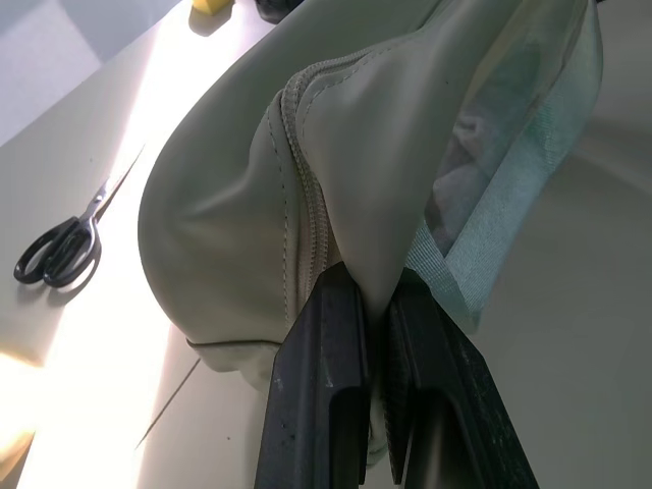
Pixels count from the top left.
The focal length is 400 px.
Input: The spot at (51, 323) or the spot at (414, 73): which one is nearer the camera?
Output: the spot at (414, 73)
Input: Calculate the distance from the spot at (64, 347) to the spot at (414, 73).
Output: about 27.5 centimeters
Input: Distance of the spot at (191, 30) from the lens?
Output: about 49.3 centimeters
